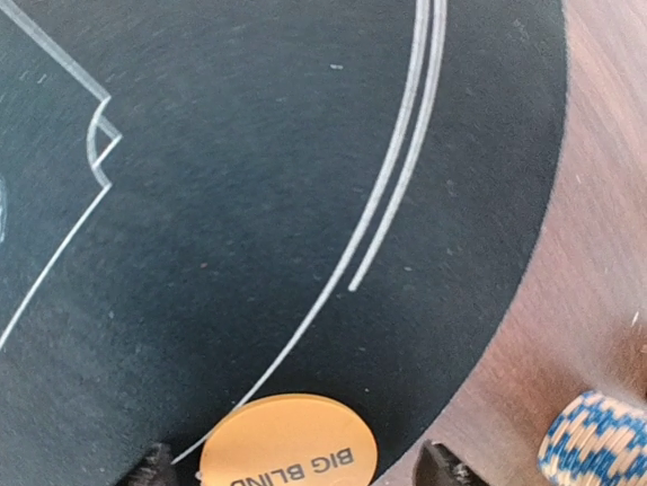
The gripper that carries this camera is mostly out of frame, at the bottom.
### distance left right from fingers to the smooth orange disc seen at (287, 459), in inches?
0.1 inches left

